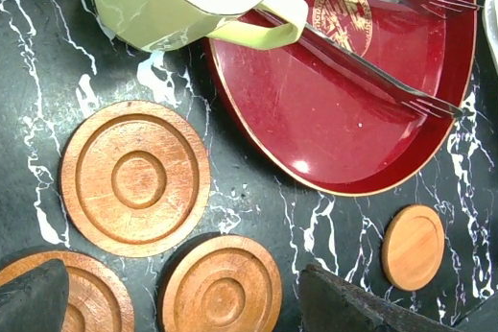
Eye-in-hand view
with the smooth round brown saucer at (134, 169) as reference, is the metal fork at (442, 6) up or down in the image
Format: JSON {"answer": "up"}
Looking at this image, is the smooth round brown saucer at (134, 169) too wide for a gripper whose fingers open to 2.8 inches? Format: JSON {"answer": true}
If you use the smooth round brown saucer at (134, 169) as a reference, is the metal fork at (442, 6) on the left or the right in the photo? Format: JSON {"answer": "right"}
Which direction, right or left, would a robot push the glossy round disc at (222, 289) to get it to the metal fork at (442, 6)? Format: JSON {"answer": "right"}
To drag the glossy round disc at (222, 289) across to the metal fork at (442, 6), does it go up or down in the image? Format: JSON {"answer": "up"}
